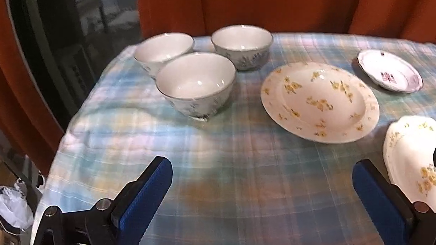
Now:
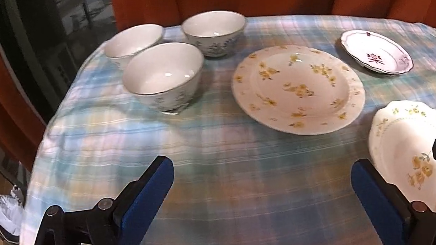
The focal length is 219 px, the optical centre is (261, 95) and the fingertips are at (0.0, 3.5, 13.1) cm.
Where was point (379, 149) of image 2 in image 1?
[392, 159]
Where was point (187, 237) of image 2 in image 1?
[216, 233]
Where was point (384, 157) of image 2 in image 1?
[396, 166]
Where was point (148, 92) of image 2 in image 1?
[183, 97]
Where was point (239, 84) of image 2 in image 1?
[267, 95]
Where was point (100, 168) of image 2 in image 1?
[127, 166]
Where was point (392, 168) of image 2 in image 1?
[403, 176]
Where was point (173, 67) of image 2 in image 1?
[205, 76]
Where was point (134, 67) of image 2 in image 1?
[167, 73]
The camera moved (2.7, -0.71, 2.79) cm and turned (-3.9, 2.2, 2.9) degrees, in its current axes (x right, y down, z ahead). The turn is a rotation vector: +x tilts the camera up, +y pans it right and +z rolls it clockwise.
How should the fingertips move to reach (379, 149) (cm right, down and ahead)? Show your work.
Match in image 1: (392, 159)
Lens distortion: too large to triangulate
Estimated depth: about 25.2 cm
Right of the camera: about 15.5 cm
Down from the camera: about 7.1 cm
Offset = (right, down, depth) - fingertips = (15.5, 7.1, 25.2) - (0.0, 3.5, 13.1) = (15.5, 3.6, 12.1) cm
Between the fingers? no
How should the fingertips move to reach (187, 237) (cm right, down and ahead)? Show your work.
Match in image 1: (216, 233)
Lens distortion: too large to triangulate
Estimated depth: about 18.4 cm
Right of the camera: about -7.8 cm
Down from the camera: about 14.8 cm
Offset = (right, down, depth) - fingertips = (-7.8, 14.8, 18.4) - (0.0, 3.5, 13.1) = (-7.8, 11.3, 5.3) cm
Between the fingers? no
